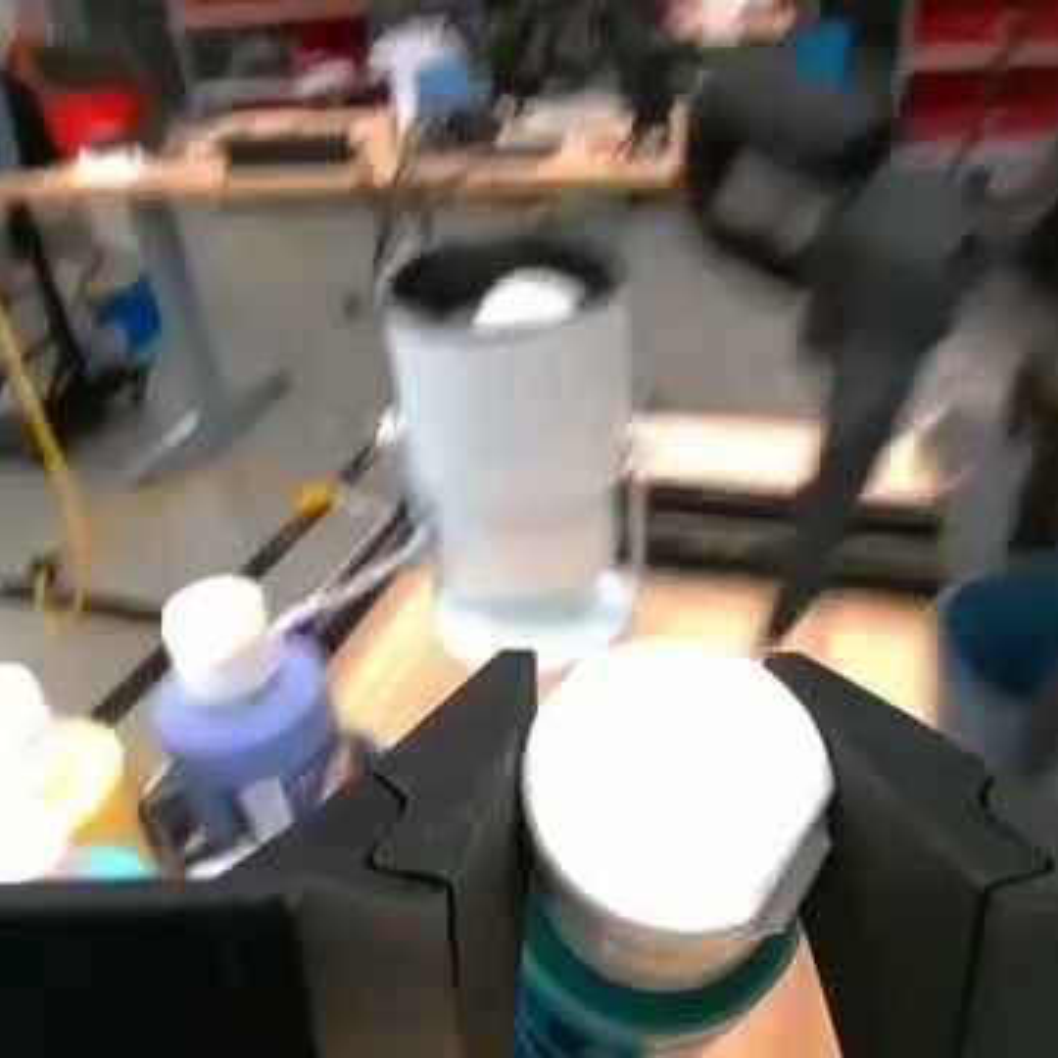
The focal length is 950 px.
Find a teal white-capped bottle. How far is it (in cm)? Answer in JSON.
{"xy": [671, 794], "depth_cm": 8.4}
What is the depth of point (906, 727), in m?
0.083
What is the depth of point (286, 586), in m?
2.073
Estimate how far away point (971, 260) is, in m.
0.184
